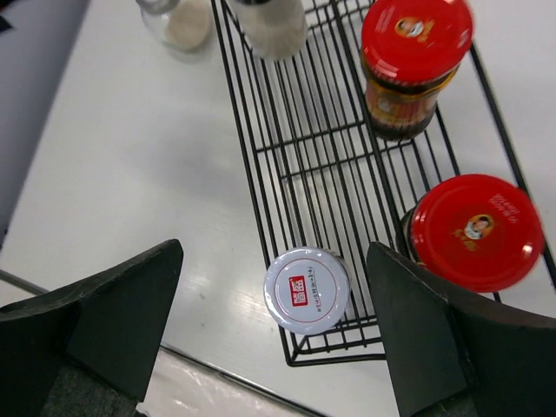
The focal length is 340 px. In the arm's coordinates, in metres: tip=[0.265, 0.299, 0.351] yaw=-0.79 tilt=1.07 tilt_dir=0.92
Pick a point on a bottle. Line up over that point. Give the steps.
Bottle: pixel (271, 26)
Where the gripper would land: (314, 257)
Gap right in the picture ≈ -0.040 m
Gap up in the picture ≈ 0.210 m
Picture right, in the arm's axes = (cos(yaw), sin(yaw)) = (cos(-0.79), sin(-0.79)) = (0.704, -0.710)
Picture up, in the arm's axes = (-sin(yaw), cos(yaw)) = (0.710, 0.704)
Move = gap right · picture right + gap up · picture up = -0.040 · (0.704, -0.710) + 0.210 · (0.710, 0.704) = (0.121, 0.176) m
New position = tip + move = (0.265, 0.299) + (0.121, 0.176) = (0.386, 0.475) m
Distance to move = √(0.121² + 0.176²) = 0.214 m
Lined up already (within 0.02 m)? 0.214 ≥ 0.02, so no
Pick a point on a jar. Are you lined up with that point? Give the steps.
Jar: pixel (307, 290)
Where the gripper would land: (314, 257)
Gap right in the picture ≈ -0.006 m
Gap up in the picture ≈ -0.024 m
Picture right, in the arm's axes = (cos(yaw), sin(yaw)) = (cos(-0.79), sin(-0.79)) = (0.704, -0.710)
Picture up, in the arm's axes = (-sin(yaw), cos(yaw)) = (0.710, 0.704)
Move = gap right · picture right + gap up · picture up = -0.006 · (0.704, -0.710) + (-0.024) · (0.710, 0.704) = (-0.021, -0.013) m
New position = tip + move = (0.265, 0.299) + (-0.021, -0.013) = (0.244, 0.286) m
Distance to move = √((-0.021)² + (-0.013)²) = 0.025 m
Lined up (within 0.02 m)? 0.025 ≥ 0.02, so no
